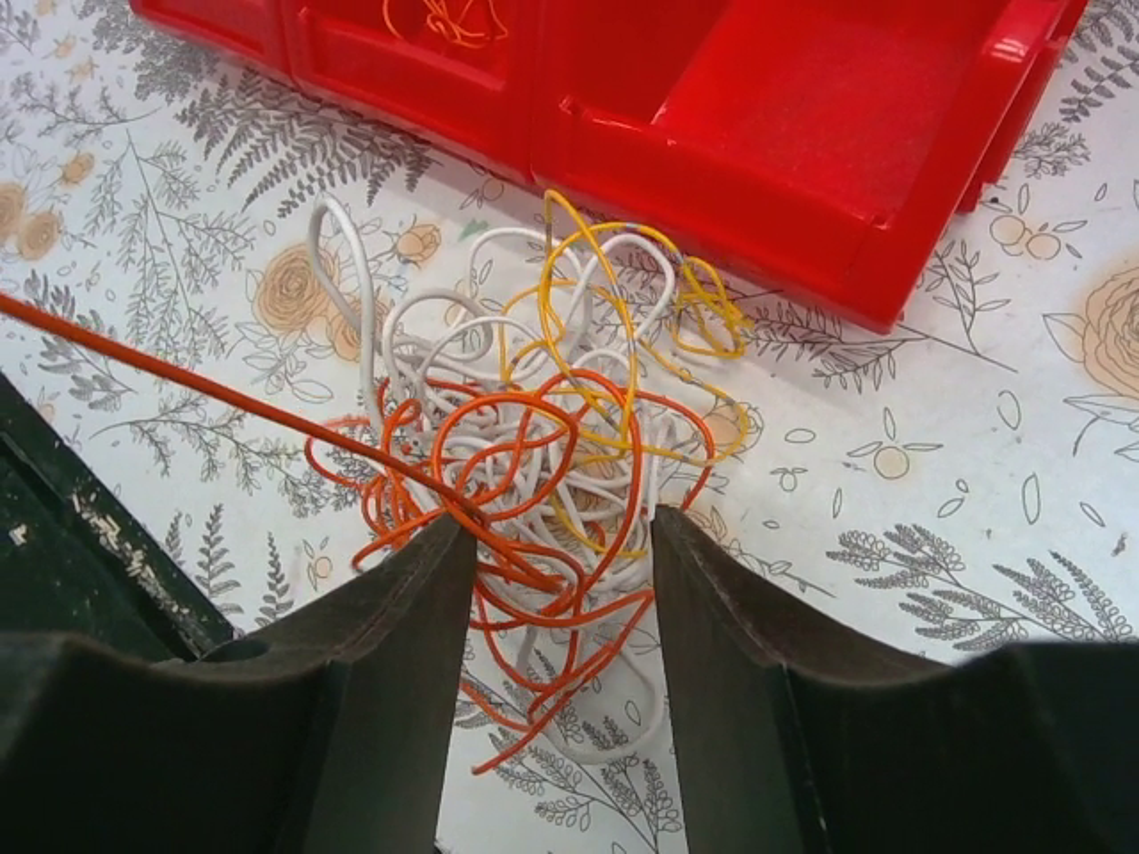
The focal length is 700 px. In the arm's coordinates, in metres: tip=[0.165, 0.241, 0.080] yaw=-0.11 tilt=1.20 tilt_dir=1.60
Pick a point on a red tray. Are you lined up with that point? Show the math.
Red tray: pixel (805, 141)
Spot straight below the gripper: (622, 554)
Error right in the image ≈ 0.061 m
Error up in the image ≈ 0.133 m
Image right, in the arm's axes = (cos(yaw), sin(yaw)) = (cos(-0.11), sin(-0.11)) = (0.994, -0.110)
Image up, in the arm's axes = (-sin(yaw), cos(yaw)) = (0.110, 0.994)
Move = error right · image right + error up · image up = 0.061 · (0.994, -0.110) + 0.133 · (0.110, 0.994) = (0.075, 0.125) m
Goal = tip + move = (0.165, 0.241) + (0.075, 0.125) = (0.240, 0.366) m
Distance to move = √(0.075² + 0.125²) = 0.146 m
Lined up (within 0.02 m)? 0.146 ≥ 0.02, so no
